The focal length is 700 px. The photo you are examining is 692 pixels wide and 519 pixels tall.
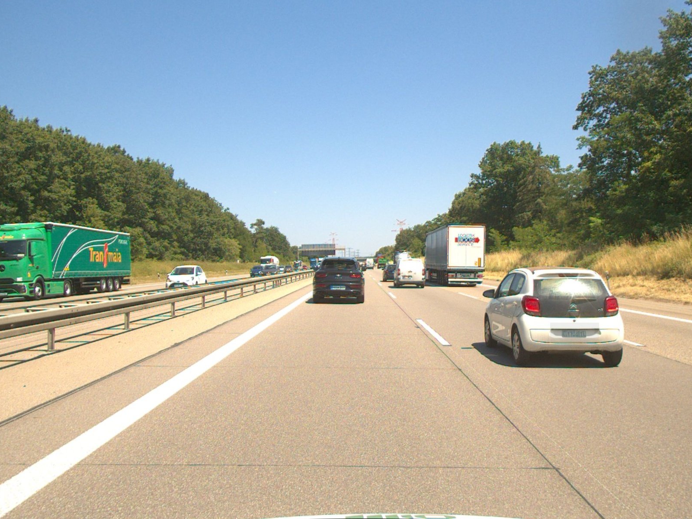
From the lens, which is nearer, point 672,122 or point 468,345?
point 468,345

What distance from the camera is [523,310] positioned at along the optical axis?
10441 mm

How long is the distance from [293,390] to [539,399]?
9.41 ft

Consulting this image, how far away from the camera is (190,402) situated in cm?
769

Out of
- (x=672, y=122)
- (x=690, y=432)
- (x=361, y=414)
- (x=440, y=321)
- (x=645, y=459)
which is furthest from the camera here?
(x=672, y=122)

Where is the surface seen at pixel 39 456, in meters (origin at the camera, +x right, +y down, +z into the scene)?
(-2.45, 1.50, 5.64)

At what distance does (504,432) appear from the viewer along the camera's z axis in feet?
20.7

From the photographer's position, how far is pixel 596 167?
196 ft

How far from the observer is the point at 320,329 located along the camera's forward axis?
1615 cm

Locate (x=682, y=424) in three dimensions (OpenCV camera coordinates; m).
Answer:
(3.25, 1.52, 6.68)

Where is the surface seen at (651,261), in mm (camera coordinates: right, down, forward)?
(16032, 70, 36220)

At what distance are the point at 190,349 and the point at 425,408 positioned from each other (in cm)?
616

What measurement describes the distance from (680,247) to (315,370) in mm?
29369

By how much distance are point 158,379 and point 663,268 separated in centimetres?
3080

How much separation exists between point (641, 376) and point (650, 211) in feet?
134

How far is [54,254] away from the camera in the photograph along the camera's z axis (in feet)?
131

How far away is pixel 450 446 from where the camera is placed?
5874 millimetres

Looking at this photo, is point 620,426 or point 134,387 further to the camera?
point 134,387

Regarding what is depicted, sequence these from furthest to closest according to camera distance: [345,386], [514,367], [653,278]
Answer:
[653,278]
[514,367]
[345,386]

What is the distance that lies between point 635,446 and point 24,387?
22.9ft

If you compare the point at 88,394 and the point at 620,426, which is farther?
the point at 88,394

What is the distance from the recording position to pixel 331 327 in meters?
16.6

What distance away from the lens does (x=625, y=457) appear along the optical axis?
219 inches
